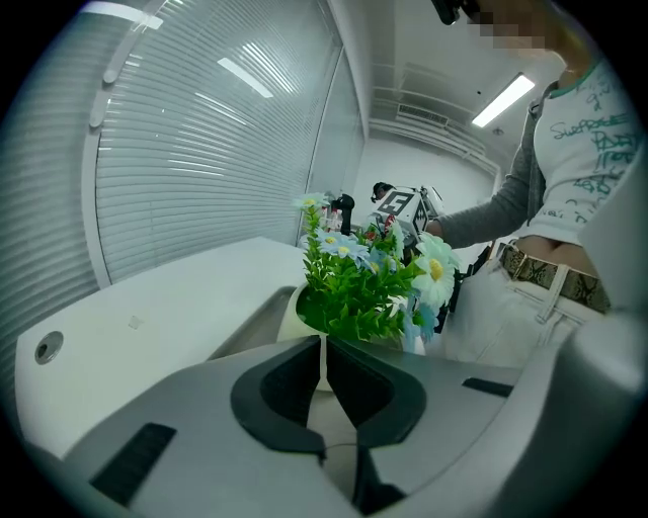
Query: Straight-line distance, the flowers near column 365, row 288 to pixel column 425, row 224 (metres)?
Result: ~0.209 metres.
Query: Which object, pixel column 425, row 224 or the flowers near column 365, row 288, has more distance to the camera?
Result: Pixel column 425, row 224.
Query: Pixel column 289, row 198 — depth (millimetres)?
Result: ~917 millimetres.
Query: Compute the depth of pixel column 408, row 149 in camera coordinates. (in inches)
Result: ~97.6 inches.
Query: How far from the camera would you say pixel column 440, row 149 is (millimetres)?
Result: ~2300 millimetres.
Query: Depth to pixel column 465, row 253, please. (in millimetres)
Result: ~2352 millimetres.
